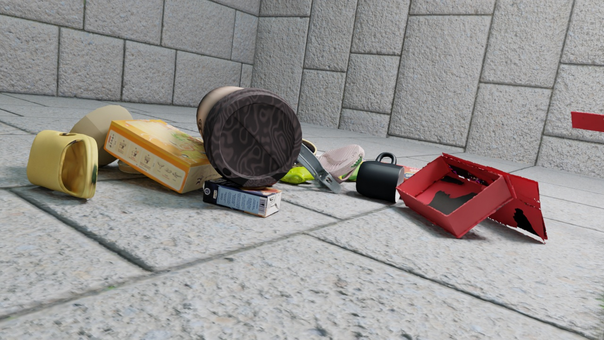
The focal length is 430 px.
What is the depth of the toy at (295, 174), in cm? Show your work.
Edges: (280, 180), (309, 172)
Actual span ≈ 7.4 cm
Span in the image = √((309 - 280)² + (180 - 172)²) = 30 px
Depth = focal length · actual span / span in the image = 430 · 7.4 / 30 = 106.1 cm
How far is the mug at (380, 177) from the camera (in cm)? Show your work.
Edges: (385, 152), (385, 200)
Actual span ≈ 11.4 cm
Span in the image = 200 - 152 = 48 px
Depth = focal length · actual span / span in the image = 430 · 11.4 / 48 = 102.1 cm
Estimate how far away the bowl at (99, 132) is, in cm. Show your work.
Edges: (69, 132), (132, 118)
Actual span ≈ 13.2 cm
Span in the image = √((132 - 69)² + (132 - 118)²) = 65 px
Depth = focal length · actual span / span in the image = 430 · 13.2 / 65 = 87.3 cm
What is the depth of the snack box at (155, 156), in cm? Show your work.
Edges: (111, 122), (220, 177)
Actual span ≈ 24.6 cm
Span in the image = √((220 - 111)² + (177 - 122)²) = 122 px
Depth = focal length · actual span / span in the image = 430 · 24.6 / 122 = 86.7 cm
